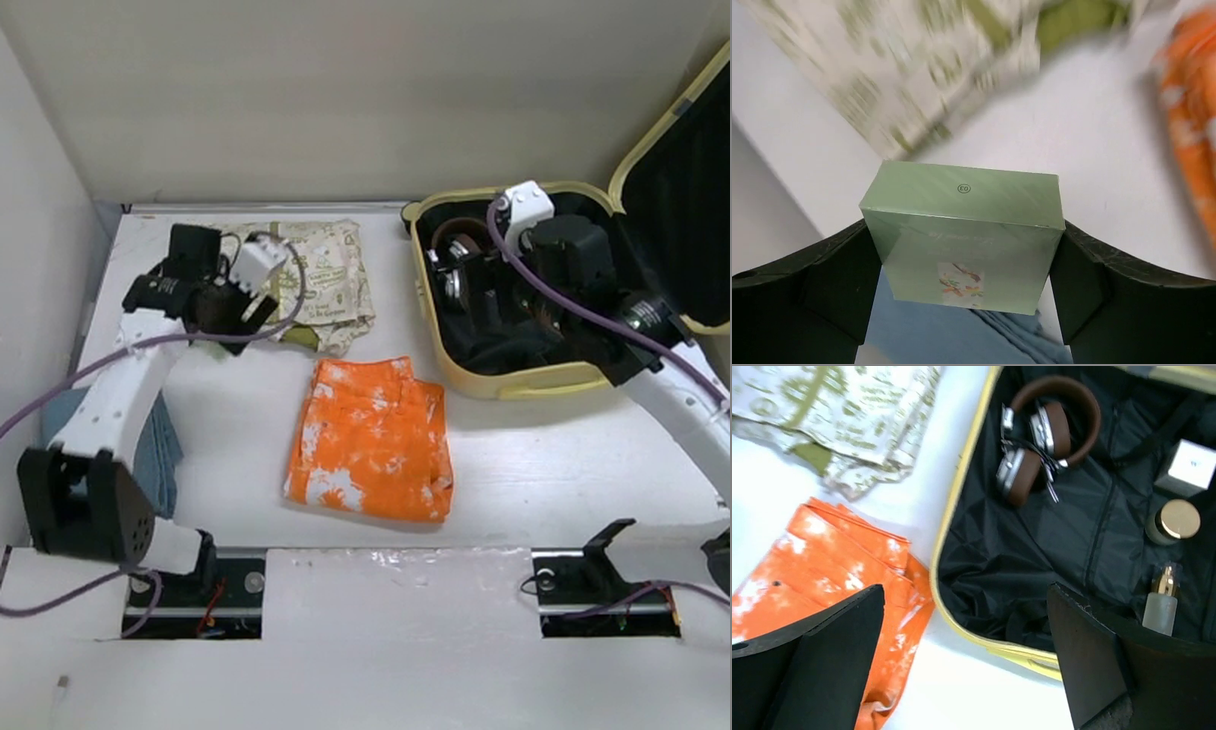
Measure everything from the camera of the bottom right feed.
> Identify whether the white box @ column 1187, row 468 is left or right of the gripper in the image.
Right, that's it.
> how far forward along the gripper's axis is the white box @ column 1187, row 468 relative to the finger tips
I'd say 0.286m.
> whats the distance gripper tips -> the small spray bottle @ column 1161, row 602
roughly 0.381m
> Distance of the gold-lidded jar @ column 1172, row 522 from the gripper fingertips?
About 0.398m.
